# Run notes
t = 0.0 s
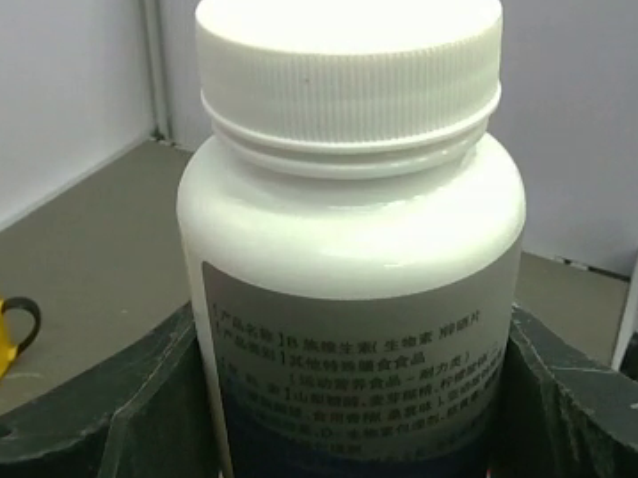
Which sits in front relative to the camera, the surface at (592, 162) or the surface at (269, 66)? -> Should be the surface at (269, 66).
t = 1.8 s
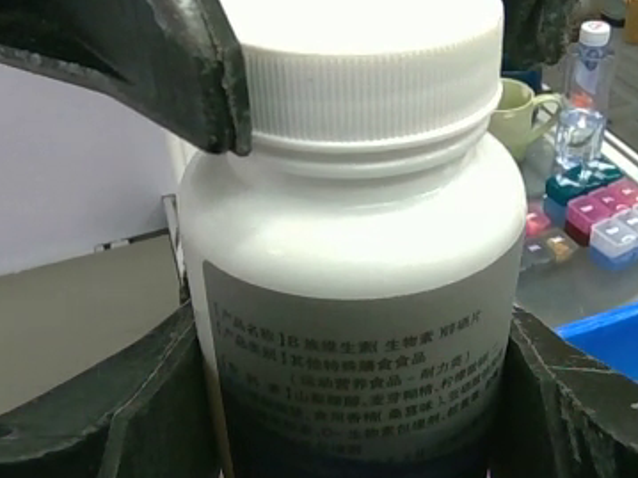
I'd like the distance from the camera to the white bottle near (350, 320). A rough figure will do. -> It's roughly 9 centimetres from the lens.
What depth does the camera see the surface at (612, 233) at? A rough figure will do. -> I'd estimate 70 centimetres.
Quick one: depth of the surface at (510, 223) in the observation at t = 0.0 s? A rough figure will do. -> It's roughly 9 centimetres from the lens.
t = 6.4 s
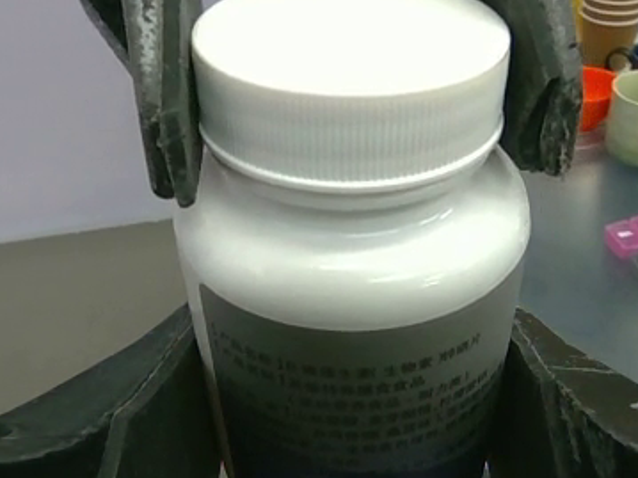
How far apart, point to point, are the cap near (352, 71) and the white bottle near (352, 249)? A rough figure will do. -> About 2 centimetres apart.
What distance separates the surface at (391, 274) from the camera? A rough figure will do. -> Maybe 8 centimetres.
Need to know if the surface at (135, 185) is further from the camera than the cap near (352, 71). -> yes
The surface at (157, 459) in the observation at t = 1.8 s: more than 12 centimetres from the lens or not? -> no
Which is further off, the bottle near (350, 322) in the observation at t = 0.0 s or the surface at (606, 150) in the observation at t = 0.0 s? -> The surface at (606, 150) in the observation at t = 0.0 s is further.
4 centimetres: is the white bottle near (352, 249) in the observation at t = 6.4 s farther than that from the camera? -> yes
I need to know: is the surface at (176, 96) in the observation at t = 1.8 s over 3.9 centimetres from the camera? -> yes
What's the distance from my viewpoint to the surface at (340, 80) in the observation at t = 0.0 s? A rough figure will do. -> It's roughly 7 centimetres from the lens.
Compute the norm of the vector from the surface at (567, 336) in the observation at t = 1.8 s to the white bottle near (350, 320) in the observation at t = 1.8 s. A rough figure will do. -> Around 50 centimetres.
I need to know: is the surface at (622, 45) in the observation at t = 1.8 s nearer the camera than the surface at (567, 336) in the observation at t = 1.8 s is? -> no
